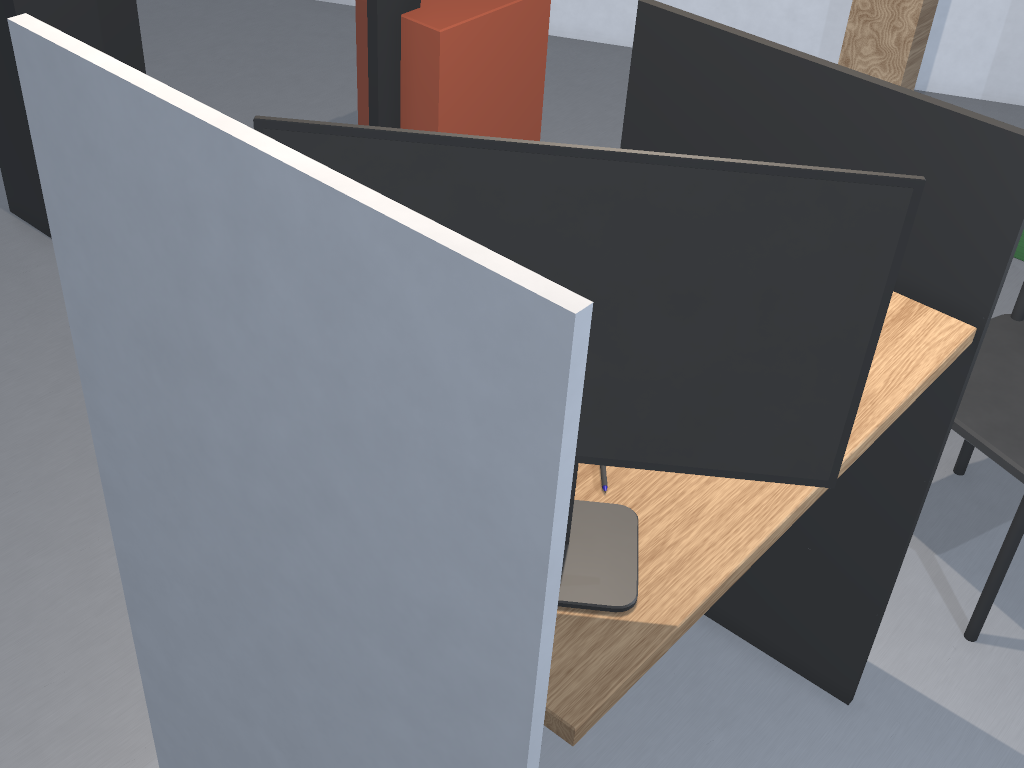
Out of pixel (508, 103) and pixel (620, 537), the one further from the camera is pixel (508, 103).
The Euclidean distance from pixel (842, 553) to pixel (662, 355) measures 115 centimeters.
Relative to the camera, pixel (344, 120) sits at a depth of 429 centimeters.
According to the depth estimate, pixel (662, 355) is 126 centimeters from the camera.
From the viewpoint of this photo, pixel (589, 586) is 141 centimeters away.
